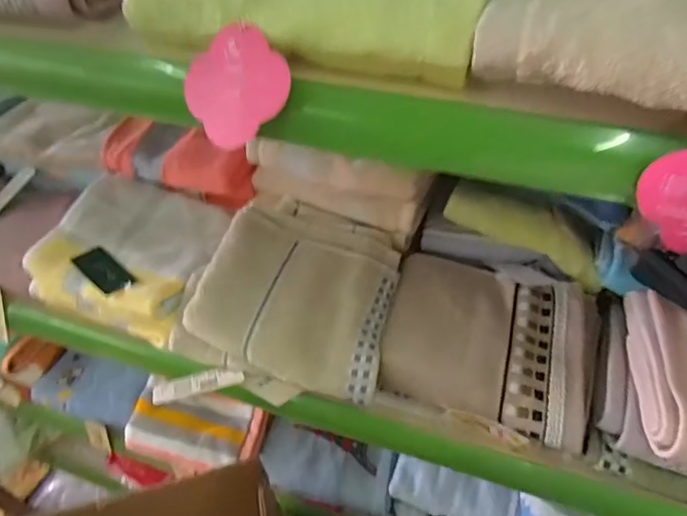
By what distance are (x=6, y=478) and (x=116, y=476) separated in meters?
0.445

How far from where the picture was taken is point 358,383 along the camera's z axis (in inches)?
17.48

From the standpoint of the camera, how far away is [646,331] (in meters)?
0.436

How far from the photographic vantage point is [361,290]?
0.487 metres

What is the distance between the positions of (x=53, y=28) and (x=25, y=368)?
2.196ft

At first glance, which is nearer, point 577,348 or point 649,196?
point 649,196

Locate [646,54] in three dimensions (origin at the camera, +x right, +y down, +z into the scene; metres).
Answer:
(0.113, -0.076, 0.190)

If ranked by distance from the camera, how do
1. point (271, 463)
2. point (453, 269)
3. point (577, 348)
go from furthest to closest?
point (271, 463), point (453, 269), point (577, 348)

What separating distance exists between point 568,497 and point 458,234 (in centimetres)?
27.4

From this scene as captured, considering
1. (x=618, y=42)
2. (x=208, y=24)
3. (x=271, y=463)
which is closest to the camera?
(x=618, y=42)

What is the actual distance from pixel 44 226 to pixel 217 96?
48.5 centimetres

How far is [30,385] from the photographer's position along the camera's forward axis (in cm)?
80.2

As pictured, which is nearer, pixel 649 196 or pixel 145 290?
pixel 649 196

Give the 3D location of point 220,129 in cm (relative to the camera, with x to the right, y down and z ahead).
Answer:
(-6.2, -6.4, 25.5)

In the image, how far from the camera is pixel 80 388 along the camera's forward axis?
2.596 feet

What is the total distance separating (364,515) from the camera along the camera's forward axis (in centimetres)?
67.7

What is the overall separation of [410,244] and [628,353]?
9.23 inches

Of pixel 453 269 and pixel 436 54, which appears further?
pixel 453 269

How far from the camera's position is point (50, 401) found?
792 mm

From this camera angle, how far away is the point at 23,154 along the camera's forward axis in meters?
0.651

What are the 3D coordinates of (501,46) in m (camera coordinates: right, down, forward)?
(0.066, -0.089, 0.214)

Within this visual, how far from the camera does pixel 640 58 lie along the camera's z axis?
191mm

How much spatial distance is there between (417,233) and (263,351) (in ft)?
0.728
